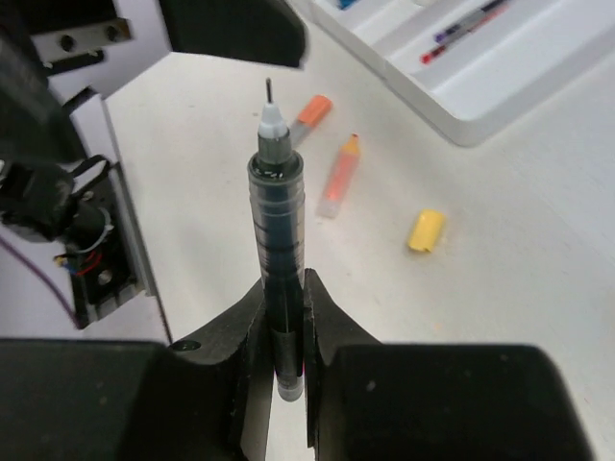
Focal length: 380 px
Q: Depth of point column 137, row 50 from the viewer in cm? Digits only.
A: 65.9
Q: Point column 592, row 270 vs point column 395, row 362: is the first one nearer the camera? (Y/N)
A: N
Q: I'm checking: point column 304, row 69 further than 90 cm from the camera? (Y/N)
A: N
